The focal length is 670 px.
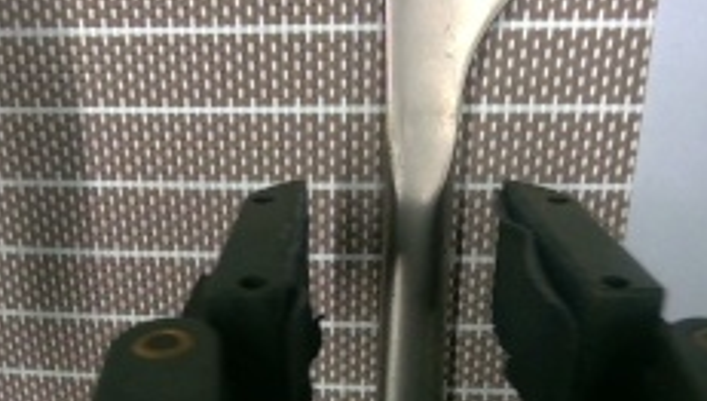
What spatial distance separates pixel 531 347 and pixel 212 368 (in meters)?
0.04

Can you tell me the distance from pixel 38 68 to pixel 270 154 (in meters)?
0.04

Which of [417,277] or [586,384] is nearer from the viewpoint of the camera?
[586,384]

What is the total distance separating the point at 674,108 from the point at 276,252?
69 millimetres

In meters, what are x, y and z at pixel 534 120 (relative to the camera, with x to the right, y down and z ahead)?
(0.029, -0.013, 0.110)

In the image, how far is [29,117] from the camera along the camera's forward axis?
0.386ft

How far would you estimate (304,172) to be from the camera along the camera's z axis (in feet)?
0.38

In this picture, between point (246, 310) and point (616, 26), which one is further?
point (616, 26)

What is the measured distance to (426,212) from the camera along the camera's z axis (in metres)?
0.11

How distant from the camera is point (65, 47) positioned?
0.374 feet

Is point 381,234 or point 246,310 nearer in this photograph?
point 246,310

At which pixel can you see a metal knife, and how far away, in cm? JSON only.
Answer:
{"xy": [414, 277], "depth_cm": 11.4}

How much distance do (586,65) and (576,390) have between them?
55 mm

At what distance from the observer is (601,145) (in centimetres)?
10.9

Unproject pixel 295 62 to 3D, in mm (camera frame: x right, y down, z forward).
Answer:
(-9, -22, 111)

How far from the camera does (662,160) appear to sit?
0.358ft

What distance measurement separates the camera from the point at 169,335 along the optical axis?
0.232 feet

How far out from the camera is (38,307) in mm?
127
